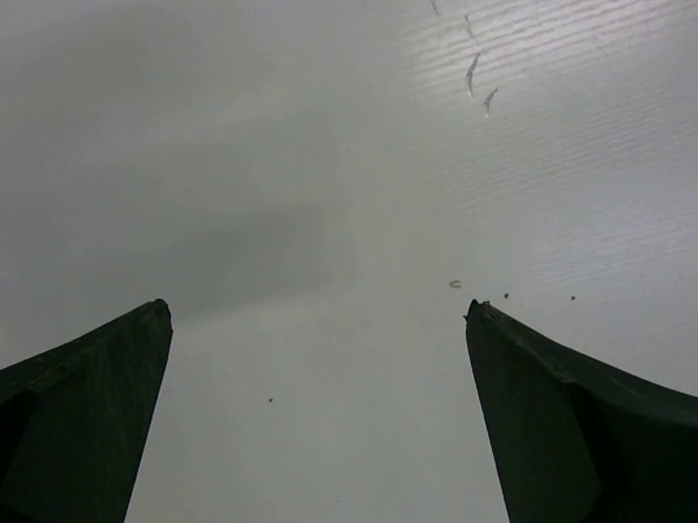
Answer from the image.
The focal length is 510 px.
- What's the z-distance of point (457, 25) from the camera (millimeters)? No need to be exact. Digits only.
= 246
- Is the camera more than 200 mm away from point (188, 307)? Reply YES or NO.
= YES
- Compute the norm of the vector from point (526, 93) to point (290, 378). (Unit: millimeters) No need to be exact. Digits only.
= 213
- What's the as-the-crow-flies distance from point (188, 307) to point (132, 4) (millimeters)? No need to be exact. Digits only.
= 162
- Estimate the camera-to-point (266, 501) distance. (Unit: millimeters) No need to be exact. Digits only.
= 359
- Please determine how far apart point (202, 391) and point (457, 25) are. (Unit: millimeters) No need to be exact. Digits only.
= 256
